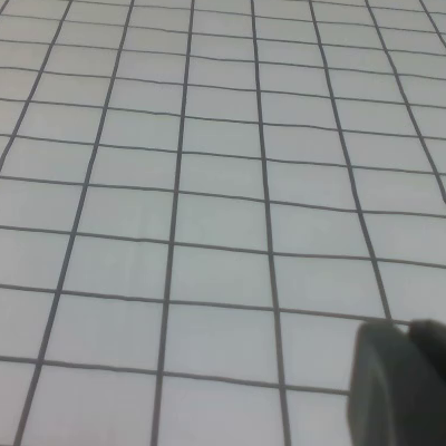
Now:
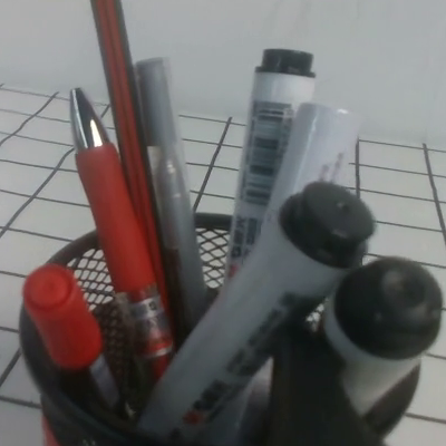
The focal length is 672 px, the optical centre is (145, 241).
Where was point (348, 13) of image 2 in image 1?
out of view
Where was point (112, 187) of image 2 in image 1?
out of view
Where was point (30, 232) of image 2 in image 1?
out of view
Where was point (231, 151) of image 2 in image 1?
out of view
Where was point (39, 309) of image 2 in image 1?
out of view
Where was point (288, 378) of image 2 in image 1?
on the gripper
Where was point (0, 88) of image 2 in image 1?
out of view
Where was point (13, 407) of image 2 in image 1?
out of view
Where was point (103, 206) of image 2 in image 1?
out of view
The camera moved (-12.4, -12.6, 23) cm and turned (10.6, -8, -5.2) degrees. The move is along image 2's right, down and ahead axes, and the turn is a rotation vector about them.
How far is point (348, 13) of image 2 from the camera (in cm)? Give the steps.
Match in image 1: out of view, so can't triangulate
Estimated depth ≈ 48.0 cm
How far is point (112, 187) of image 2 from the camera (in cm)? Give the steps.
Match in image 1: out of view, so can't triangulate
Estimated depth ≈ 17.7 cm
